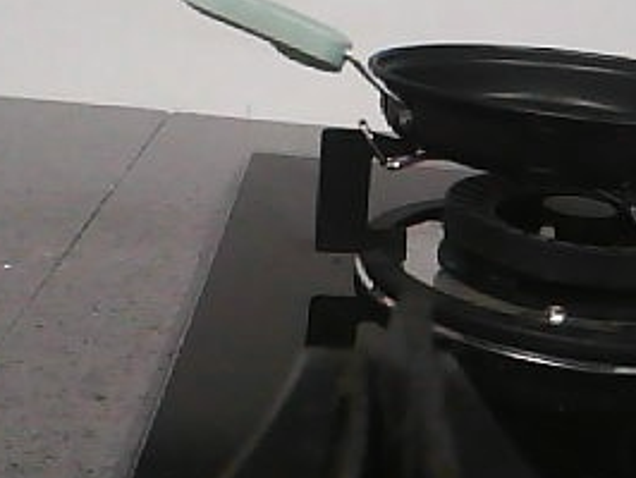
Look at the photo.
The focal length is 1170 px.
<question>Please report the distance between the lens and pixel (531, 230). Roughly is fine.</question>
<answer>44 centimetres, roughly.</answer>
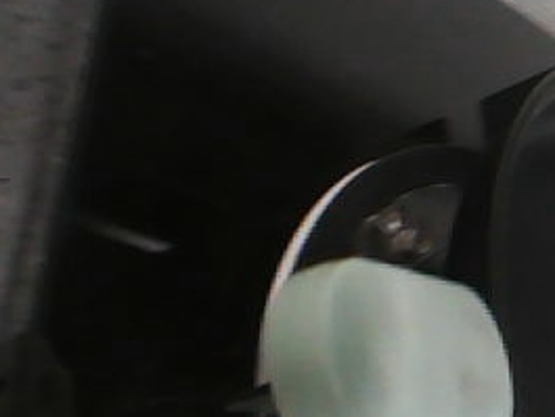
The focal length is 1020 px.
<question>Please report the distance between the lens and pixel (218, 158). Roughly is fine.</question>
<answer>29 centimetres, roughly.</answer>
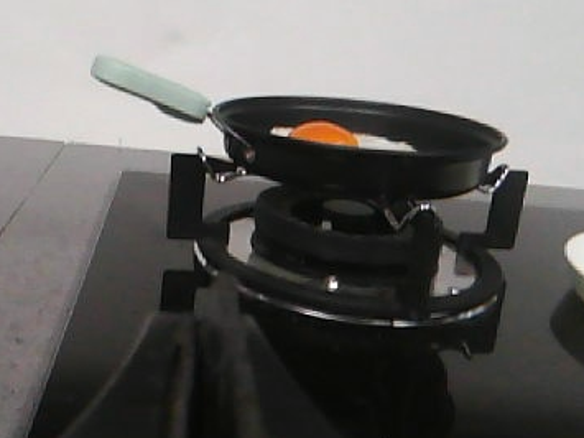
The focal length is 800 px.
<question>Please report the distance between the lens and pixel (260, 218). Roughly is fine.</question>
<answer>46 centimetres, roughly.</answer>
